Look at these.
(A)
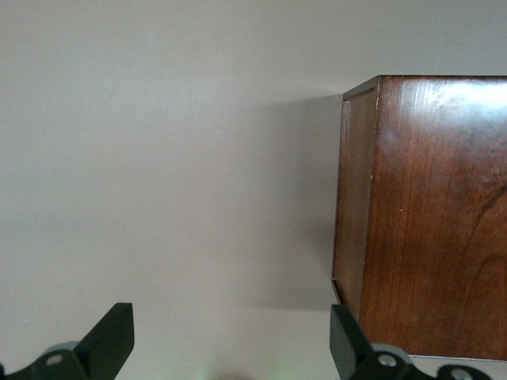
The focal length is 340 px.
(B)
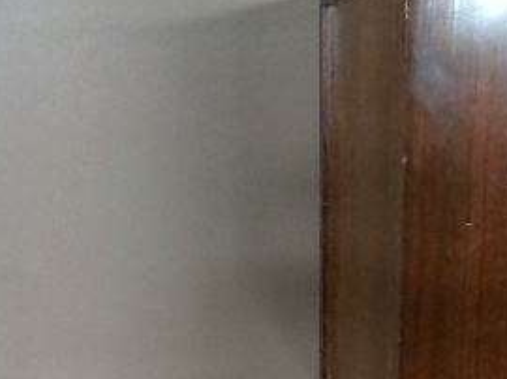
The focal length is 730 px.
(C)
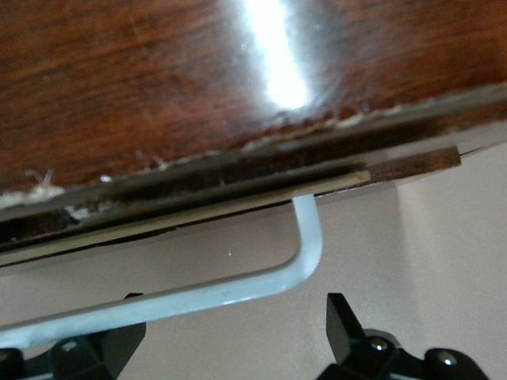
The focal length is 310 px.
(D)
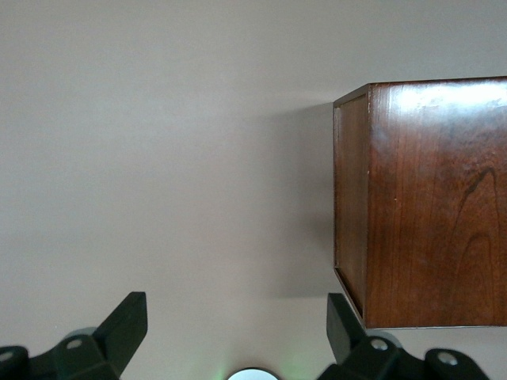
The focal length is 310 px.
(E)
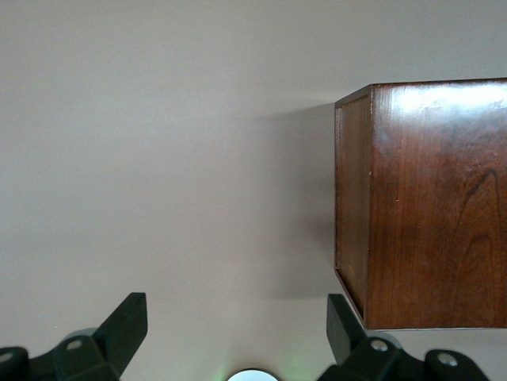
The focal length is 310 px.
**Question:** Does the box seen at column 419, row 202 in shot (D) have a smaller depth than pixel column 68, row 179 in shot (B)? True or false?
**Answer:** true

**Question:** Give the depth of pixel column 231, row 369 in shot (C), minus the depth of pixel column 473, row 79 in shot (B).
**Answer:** -175 millimeters

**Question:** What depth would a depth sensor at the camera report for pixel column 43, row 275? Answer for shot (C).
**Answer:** about 266 millimeters

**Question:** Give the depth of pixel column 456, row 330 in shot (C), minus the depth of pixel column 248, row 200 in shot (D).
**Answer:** -393 millimeters

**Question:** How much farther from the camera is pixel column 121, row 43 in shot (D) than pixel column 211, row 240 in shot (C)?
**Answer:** 326 millimeters

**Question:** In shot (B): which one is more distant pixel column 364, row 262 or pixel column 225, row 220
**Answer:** pixel column 225, row 220

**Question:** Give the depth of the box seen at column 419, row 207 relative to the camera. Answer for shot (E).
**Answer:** about 407 millimeters

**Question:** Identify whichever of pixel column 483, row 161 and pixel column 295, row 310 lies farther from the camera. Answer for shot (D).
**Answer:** pixel column 295, row 310

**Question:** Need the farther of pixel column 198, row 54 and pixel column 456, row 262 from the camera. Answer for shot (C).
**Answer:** pixel column 456, row 262

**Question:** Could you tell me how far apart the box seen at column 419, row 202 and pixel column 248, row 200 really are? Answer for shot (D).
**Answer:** about 324 millimeters

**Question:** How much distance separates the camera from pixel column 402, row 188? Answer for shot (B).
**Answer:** about 427 millimeters

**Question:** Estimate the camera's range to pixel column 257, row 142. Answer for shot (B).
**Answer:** about 625 millimeters

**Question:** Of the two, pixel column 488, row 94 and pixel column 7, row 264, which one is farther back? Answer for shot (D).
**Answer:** pixel column 7, row 264

